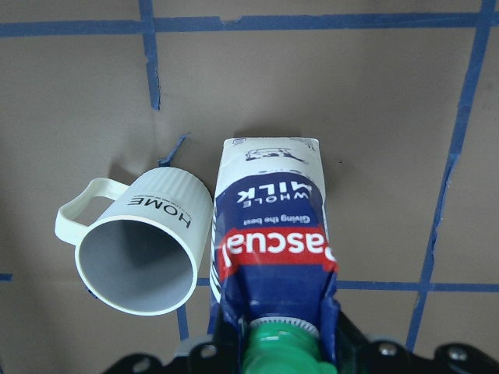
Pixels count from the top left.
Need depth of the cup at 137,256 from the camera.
Estimated at 30.5 centimetres.
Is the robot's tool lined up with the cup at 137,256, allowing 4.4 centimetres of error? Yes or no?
No.
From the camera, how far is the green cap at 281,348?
Looks like 12.5 centimetres.
